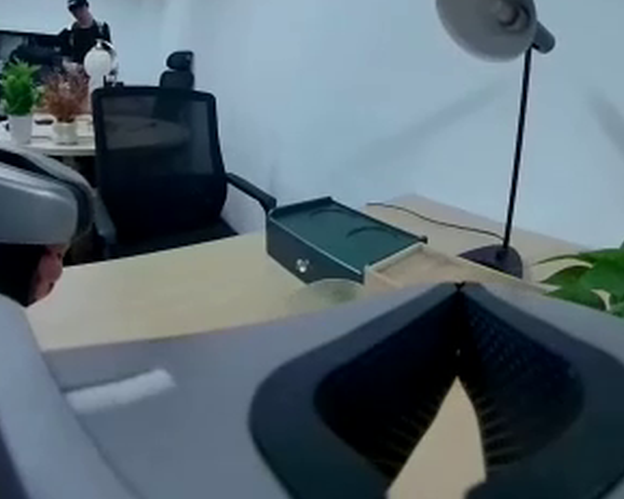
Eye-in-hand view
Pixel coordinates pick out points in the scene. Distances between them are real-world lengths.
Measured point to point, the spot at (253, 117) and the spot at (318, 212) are 126.6 centimeters apart.
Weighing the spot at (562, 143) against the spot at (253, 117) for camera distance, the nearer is the spot at (562, 143).
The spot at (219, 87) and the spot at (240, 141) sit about 49.6 centimeters from each other.
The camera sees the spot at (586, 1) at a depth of 36.2 centimeters.
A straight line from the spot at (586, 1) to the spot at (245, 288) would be 84.3 centimeters long.
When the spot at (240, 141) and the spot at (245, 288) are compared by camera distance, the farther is the spot at (240, 141).
